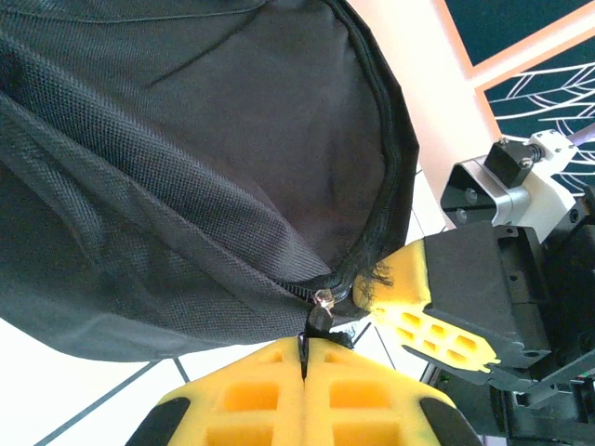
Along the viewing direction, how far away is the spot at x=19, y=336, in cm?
~17.8 cm
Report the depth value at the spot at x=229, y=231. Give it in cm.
~15.0 cm
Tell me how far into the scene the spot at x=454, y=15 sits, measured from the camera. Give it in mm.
~567 mm
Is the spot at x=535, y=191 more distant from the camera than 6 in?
yes
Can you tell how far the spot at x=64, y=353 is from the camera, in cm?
~18.0 cm
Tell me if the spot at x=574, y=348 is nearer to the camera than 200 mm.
yes
